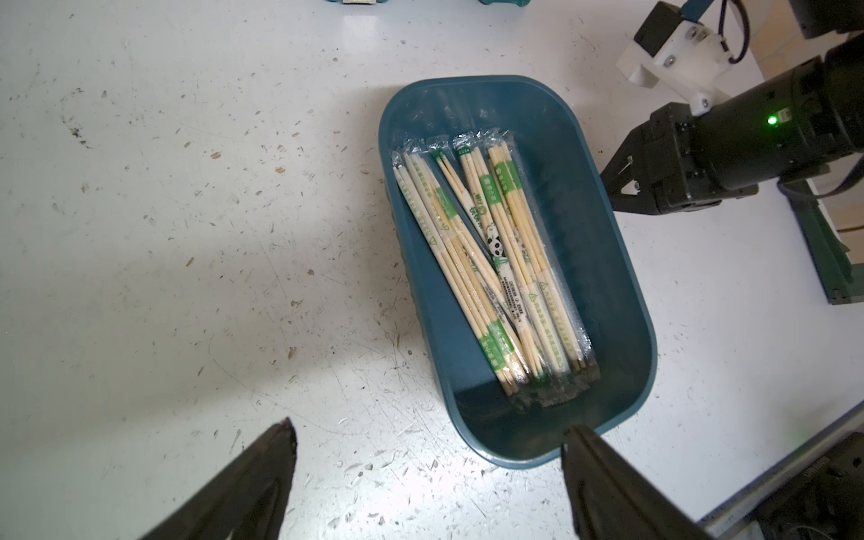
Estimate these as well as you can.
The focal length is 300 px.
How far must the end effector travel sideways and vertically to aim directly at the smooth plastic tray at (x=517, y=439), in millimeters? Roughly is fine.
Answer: 57 millimeters right, 96 millimeters down.
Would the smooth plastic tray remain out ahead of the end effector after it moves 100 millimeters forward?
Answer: No.
